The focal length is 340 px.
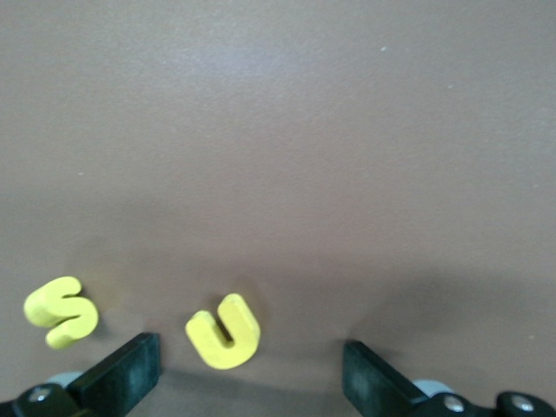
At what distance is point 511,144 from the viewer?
0.121 metres

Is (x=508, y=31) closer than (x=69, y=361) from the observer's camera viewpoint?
Yes

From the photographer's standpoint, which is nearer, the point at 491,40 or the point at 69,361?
the point at 491,40

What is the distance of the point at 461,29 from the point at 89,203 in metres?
0.155

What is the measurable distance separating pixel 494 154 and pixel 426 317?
0.066 metres

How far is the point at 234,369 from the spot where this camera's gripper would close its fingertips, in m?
0.029

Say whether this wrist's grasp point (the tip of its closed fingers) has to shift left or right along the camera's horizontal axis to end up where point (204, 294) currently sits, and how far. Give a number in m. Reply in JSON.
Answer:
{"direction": "left", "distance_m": 0.019}

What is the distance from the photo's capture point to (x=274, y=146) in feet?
0.416

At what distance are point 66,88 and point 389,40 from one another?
12.4 cm

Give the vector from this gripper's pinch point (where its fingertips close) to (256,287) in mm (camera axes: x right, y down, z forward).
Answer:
(2, -29, -32)

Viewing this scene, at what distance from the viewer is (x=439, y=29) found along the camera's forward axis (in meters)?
0.119

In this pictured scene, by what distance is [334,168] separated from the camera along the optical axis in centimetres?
12.6

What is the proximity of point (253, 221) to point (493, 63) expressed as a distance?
10.4cm

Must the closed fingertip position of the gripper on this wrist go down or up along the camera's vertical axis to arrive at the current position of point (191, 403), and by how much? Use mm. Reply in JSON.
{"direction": "down", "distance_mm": 21}

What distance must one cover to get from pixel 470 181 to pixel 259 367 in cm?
10.9

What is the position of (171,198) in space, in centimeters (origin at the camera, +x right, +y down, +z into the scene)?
(-4.2, -0.4, 13.1)

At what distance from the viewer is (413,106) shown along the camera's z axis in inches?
4.81

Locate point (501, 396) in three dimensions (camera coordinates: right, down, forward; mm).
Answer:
(65, 55, 97)

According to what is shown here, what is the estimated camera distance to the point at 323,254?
0.129 meters

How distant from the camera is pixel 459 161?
0.403ft

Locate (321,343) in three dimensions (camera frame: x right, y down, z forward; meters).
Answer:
(0.016, 0.053, 0.132)

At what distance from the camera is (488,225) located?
0.124 metres

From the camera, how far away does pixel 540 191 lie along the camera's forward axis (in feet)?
0.400

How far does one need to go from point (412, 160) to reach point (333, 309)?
0.064 metres
